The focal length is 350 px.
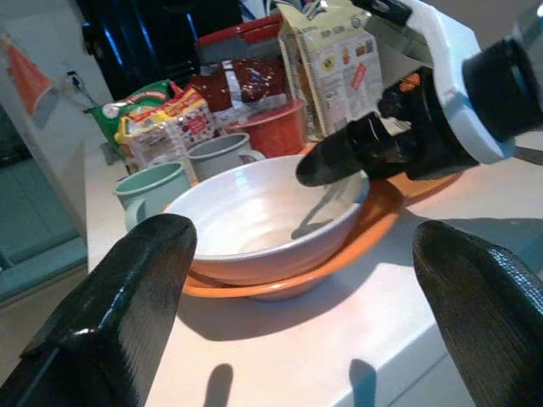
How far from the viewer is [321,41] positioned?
504 mm

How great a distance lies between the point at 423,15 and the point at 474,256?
0.155 m

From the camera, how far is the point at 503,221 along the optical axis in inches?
10.35

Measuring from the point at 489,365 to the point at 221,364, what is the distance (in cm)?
18.4

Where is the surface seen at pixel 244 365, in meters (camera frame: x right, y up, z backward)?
(-0.018, -0.101, -0.213)

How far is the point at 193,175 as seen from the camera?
0.465m

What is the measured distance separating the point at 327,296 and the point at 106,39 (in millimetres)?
612

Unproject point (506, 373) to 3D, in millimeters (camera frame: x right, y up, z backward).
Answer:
(43, -31, -63)

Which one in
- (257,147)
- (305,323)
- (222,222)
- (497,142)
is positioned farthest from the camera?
(257,147)

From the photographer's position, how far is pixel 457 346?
3.13 inches

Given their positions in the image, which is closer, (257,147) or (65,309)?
(65,309)

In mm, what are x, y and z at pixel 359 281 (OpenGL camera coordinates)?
(62, -56, -249)

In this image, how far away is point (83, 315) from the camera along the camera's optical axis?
0.058 meters

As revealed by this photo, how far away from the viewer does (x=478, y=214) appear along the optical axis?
27.9 centimetres

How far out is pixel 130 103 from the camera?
58.0cm

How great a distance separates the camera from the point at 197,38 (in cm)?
64.9

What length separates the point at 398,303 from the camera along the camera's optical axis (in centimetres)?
22.2

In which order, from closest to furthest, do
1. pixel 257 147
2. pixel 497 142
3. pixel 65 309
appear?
pixel 65 309
pixel 497 142
pixel 257 147

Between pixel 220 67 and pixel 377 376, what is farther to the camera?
pixel 220 67

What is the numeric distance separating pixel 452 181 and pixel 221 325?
25.4 cm

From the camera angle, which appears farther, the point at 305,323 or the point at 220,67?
the point at 220,67

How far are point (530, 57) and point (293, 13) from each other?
440mm

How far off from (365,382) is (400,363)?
2.7 cm
